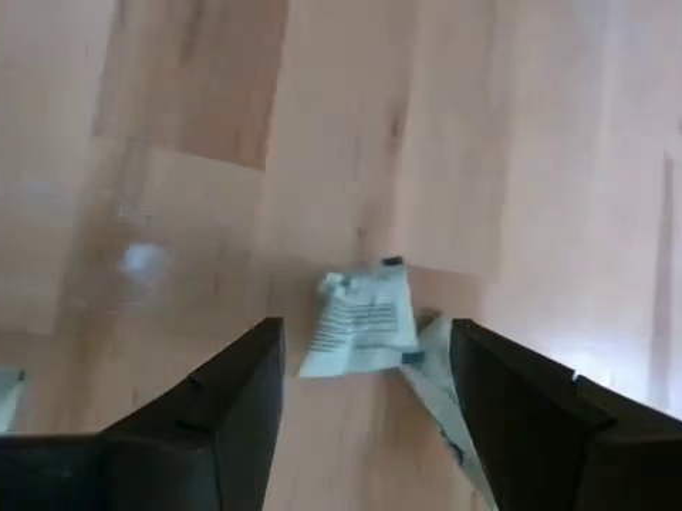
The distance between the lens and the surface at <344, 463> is 0.136 metres.
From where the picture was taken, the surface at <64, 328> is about 0.106 metres away.
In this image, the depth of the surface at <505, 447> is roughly 0.080 metres.
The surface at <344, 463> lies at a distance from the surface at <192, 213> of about 0.085 metres.
